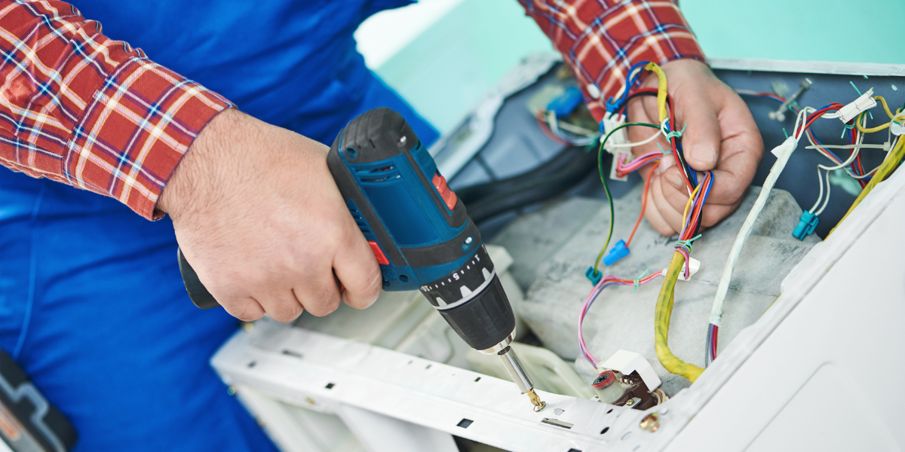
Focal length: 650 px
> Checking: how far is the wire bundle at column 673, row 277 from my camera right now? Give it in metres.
The distance from the camera to the wire bundle at column 673, row 277 is 0.507 m.
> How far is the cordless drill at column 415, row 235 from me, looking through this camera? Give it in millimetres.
The distance between the lens and the cordless drill at column 415, row 235 is 520 mm.
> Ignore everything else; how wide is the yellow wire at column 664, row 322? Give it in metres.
The estimated width of the yellow wire at column 664, row 322 is 0.011 m.
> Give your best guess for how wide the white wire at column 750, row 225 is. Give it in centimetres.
A grasp on the white wire at column 750, row 225 requires a jaw opening of about 0.7 cm.
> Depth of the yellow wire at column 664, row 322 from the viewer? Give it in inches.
The yellow wire at column 664, row 322 has a depth from the camera of 19.2 in.
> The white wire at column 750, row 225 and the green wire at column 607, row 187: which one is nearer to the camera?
Of the white wire at column 750, row 225 and the green wire at column 607, row 187, nearest the camera position is the white wire.
